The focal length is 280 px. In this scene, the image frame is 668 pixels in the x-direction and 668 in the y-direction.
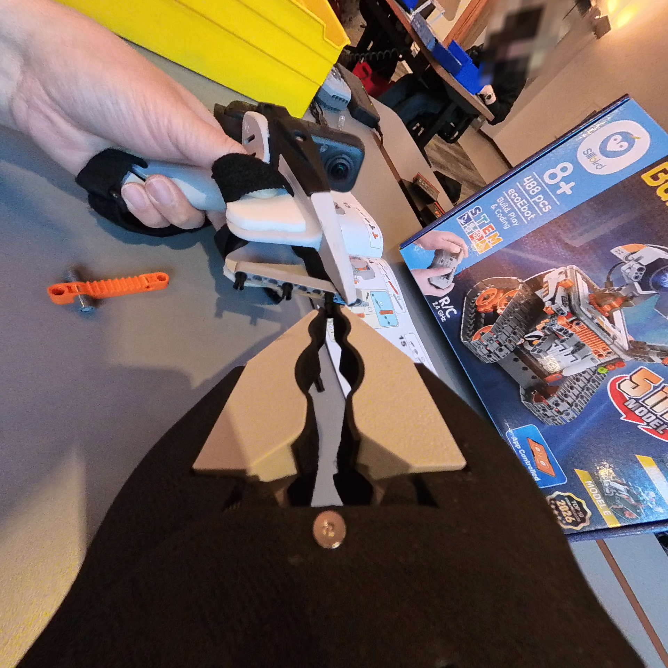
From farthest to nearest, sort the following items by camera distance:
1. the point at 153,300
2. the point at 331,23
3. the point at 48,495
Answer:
the point at 331,23 > the point at 153,300 > the point at 48,495

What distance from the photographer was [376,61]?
230.0 cm

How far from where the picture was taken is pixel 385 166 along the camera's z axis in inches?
19.00

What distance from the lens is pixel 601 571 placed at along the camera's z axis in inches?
11.58

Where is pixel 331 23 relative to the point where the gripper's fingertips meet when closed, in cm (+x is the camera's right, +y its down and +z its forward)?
(-0.1, -35.4, 17.9)

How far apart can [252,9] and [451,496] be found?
416 millimetres

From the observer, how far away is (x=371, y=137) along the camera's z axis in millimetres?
507

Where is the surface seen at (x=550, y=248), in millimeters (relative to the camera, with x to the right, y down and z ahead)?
(198, -78, 257)

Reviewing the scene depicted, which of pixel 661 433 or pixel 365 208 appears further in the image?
pixel 365 208

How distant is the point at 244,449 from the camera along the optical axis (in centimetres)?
6.8

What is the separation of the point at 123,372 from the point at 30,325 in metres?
0.05

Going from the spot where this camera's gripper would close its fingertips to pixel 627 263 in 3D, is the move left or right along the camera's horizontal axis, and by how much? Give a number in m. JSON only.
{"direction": "right", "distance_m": 0.243}

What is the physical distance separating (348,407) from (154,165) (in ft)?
0.57

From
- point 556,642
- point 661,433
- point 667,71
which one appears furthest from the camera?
point 667,71

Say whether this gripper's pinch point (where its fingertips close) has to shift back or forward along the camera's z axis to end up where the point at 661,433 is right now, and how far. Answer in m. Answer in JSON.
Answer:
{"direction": "forward", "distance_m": 0.063}

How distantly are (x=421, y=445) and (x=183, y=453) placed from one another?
58 millimetres

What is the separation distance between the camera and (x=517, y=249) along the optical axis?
0.27 m

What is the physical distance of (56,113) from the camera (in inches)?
5.27

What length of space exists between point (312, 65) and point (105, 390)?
0.40 m

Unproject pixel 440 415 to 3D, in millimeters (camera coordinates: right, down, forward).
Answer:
(29, 22, 77)

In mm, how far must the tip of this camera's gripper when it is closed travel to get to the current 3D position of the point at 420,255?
203

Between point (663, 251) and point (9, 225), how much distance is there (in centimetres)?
44.1

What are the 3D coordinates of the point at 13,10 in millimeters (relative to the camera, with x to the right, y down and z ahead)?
(-131, -132, 114)

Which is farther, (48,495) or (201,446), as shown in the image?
(48,495)

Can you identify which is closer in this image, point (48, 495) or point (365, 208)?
point (48, 495)

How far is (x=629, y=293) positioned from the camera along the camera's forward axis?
0.753 feet

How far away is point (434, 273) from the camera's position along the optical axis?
0.31m
